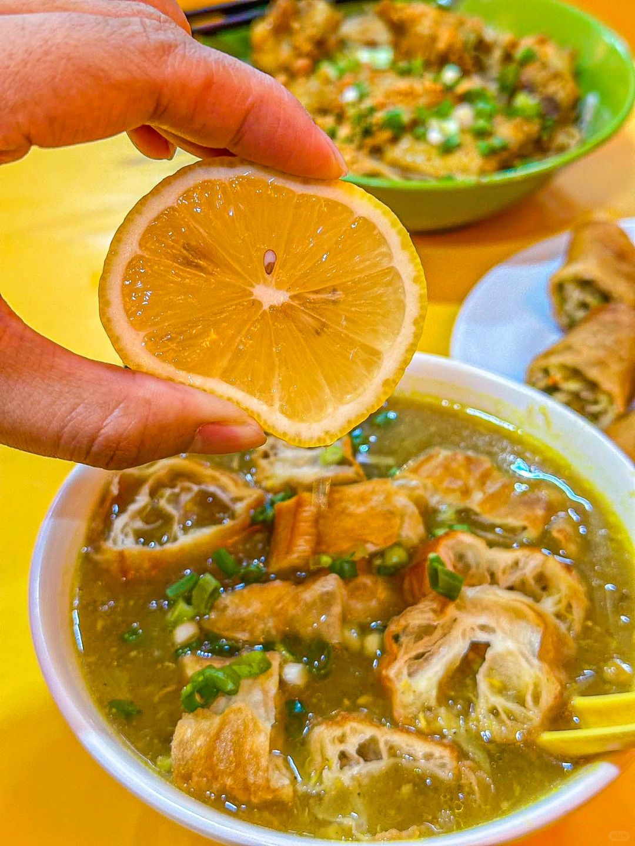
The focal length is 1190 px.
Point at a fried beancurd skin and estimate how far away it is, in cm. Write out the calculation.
Position in the image: (496, 672)
Edges: (384, 655), (565, 670)
Span in pixels = √((565 - 384)² + (670 - 655)²) = 182 px
Actual span ≈ 3.6 cm
Distance = focal length × actual span / span in pixels = 1190 × 3.6 / 182 = 23.5 cm
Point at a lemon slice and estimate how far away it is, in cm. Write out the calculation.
Position in the image: (267, 295)
Edges: (112, 244), (417, 343)
Span in pixels = √((417 - 112)² + (343 - 244)²) = 321 px
Actual span ≈ 6.1 cm
Distance = focal length × actual span / span in pixels = 1190 × 6.1 / 321 = 22.6 cm
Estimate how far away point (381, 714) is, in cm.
23.5
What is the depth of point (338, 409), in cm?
22.8
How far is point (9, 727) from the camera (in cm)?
25.3
